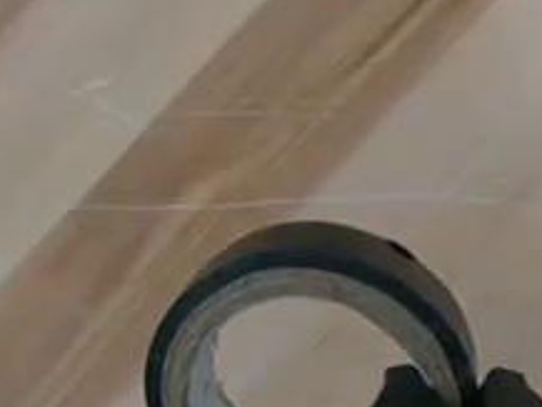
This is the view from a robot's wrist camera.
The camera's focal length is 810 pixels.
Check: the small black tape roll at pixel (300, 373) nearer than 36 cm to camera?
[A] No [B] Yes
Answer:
B
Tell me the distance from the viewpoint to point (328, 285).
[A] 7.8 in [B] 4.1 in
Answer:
B
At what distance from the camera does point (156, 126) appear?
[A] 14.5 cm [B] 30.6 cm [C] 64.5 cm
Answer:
A
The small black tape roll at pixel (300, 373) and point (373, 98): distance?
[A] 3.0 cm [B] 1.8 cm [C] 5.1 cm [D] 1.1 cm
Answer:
C
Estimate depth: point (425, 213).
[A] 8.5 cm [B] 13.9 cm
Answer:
B
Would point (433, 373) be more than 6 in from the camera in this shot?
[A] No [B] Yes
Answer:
A
